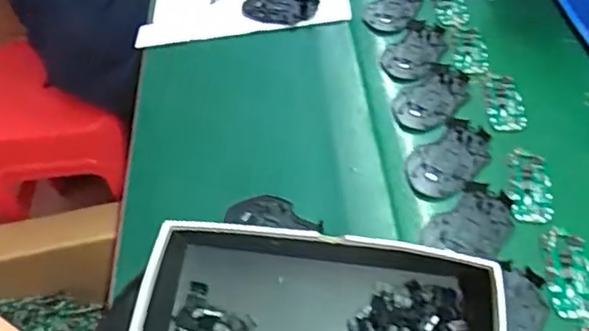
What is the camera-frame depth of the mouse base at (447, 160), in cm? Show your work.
Edge pixels: (411, 189), (487, 132)
Physical size across the view ≈ 10.9 cm
Size in the image = √((487 - 411)² + (189 - 132)²) = 95 px
Focal length ≈ 600 px
Distance from the camera = focal length × physical size / size in the image = 600 × 10.9 / 95 = 68.8 cm
